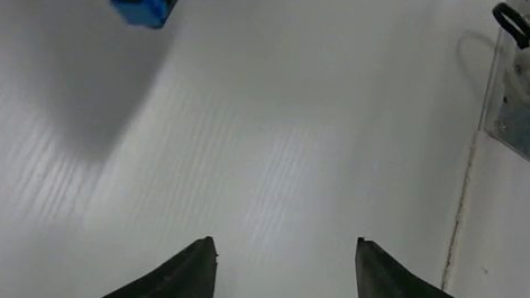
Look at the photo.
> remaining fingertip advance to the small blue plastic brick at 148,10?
0.034 metres in the pointing direction.
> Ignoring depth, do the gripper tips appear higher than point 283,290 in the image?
Yes.
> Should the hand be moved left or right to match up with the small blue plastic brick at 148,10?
Easy: left.
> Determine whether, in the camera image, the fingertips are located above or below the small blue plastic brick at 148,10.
The fingertips appear below the small blue plastic brick at 148,10 in the camera image.
